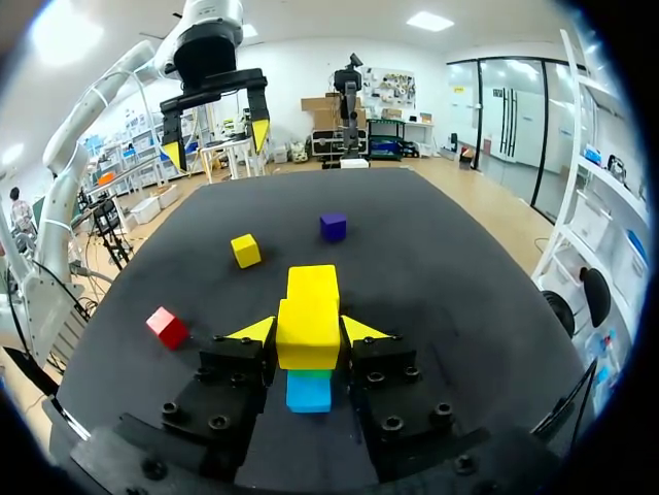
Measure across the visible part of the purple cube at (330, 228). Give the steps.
Physical size ≈ 3.8 cm
Endpoints: (320, 228), (346, 228)
Size in pixels = 346 − 320 = 26 px
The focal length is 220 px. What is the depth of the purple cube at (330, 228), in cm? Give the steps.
Depth = focal length × physical size / size in pixels = 220 × 3.8 / 26 = 32.2 cm
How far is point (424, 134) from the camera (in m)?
3.846
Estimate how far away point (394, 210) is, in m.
0.389
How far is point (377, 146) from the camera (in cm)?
360.6
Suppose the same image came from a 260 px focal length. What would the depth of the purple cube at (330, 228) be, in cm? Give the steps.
Depth = focal length × physical size / size in pixels = 260 × 3.8 / 26 = 38.0 cm
